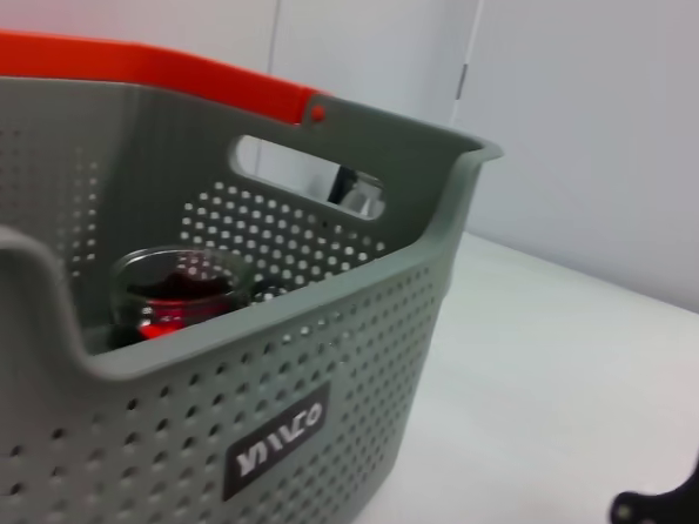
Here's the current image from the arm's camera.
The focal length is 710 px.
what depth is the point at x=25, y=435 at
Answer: roughly 6.0 inches
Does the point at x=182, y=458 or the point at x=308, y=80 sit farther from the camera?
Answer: the point at x=308, y=80
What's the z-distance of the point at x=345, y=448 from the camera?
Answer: roughly 12.0 inches
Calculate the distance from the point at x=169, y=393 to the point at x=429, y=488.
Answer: roughly 9.8 inches
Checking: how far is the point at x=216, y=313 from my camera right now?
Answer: roughly 14.4 inches
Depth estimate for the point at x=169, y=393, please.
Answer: roughly 7.4 inches
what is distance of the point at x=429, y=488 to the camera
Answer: roughly 15.7 inches
